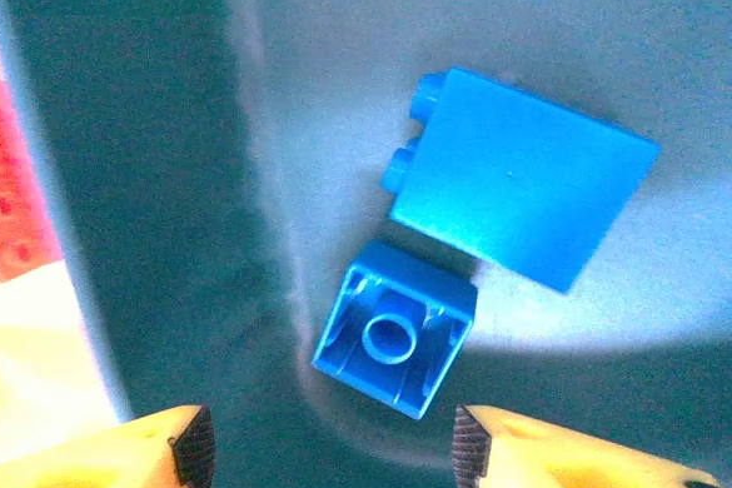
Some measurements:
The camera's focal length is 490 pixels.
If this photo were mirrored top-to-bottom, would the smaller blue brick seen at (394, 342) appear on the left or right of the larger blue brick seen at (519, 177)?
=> left
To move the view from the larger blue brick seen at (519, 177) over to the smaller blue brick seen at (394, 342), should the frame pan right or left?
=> left
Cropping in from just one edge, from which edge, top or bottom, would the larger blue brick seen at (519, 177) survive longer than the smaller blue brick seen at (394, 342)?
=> bottom
